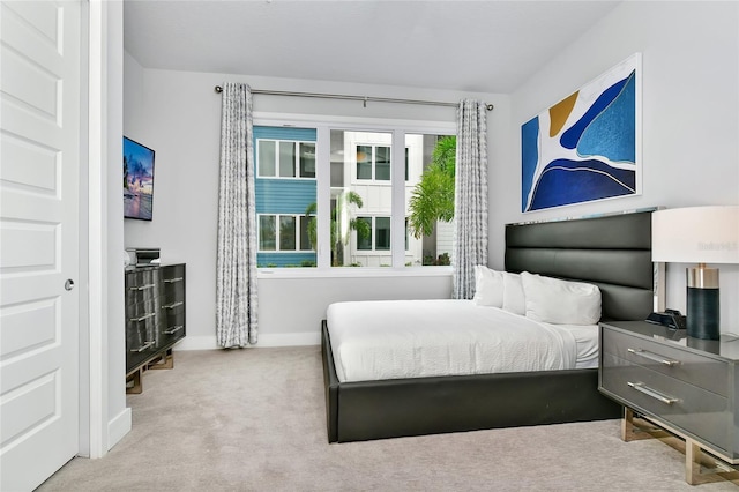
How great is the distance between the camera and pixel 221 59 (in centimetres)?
357

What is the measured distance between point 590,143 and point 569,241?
794 millimetres

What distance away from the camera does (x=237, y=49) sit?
3381 millimetres

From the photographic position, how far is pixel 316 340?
410cm

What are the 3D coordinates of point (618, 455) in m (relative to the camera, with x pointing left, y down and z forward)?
(-1.29, 1.09, 1.96)

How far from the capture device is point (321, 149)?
415 cm

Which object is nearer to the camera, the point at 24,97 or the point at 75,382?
the point at 24,97

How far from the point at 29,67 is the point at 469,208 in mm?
3637

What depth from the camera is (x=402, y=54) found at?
3.48 meters

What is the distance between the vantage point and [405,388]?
6.89ft

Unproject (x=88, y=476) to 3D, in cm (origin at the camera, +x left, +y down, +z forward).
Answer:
(133, 109, 178)

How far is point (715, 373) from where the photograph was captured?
5.19ft

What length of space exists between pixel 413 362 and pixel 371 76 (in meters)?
3.02

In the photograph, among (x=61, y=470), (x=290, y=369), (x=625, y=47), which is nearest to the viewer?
(x=61, y=470)

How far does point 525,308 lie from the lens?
2.96 metres

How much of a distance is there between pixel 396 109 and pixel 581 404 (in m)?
3.30

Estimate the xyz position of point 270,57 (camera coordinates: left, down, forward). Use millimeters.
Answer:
(926, -1772, 3535)

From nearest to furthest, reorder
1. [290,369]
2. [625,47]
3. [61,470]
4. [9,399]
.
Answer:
[9,399] → [61,470] → [625,47] → [290,369]

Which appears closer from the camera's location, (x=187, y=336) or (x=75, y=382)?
(x=75, y=382)

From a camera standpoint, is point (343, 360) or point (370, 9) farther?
point (370, 9)

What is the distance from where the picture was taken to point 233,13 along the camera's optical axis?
9.39ft

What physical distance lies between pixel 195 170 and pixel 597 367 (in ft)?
12.7

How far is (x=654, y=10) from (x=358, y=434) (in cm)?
320
